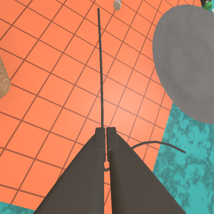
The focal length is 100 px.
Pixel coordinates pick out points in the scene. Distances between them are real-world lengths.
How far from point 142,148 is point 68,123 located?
5.12 inches

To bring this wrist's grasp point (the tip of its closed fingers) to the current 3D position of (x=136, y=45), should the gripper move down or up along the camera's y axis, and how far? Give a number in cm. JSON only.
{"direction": "up", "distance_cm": 14.4}

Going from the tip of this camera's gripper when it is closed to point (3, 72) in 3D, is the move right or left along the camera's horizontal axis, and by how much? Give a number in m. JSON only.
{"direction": "left", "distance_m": 0.133}

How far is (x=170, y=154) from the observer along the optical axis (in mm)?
195

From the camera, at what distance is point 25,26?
0.513ft

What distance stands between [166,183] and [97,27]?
0.995 ft

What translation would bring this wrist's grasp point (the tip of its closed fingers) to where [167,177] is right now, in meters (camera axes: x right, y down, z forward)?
(0.111, 0.103, 0.091)

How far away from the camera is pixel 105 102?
173 mm

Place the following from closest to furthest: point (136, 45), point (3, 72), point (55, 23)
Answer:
point (3, 72) → point (55, 23) → point (136, 45)

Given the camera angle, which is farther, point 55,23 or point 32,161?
point 55,23

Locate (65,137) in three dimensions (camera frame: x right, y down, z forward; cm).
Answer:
(-6.1, 4.5, 15.2)

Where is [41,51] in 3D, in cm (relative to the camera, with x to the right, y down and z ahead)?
(-9.8, -8.3, 15.8)

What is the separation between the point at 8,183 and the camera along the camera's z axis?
0.426ft

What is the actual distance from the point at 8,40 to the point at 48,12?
0.075 metres

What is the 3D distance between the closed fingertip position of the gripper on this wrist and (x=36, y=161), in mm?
114

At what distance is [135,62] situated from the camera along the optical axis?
0.196 meters

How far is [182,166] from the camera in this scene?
19.8 cm

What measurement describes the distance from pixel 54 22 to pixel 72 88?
112 mm

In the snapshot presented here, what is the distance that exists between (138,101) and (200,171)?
7.45 inches

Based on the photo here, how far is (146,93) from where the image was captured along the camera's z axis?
0.195m

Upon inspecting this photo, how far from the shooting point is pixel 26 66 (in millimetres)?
150

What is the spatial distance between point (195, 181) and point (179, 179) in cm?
4.0

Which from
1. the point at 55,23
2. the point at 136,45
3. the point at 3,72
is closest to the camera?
the point at 3,72

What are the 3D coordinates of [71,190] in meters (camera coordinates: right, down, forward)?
(-0.014, 0.034, 0.042)

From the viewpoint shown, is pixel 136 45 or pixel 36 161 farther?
pixel 136 45

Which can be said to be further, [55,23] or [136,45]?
[136,45]

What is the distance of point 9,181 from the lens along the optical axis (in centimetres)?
13.0
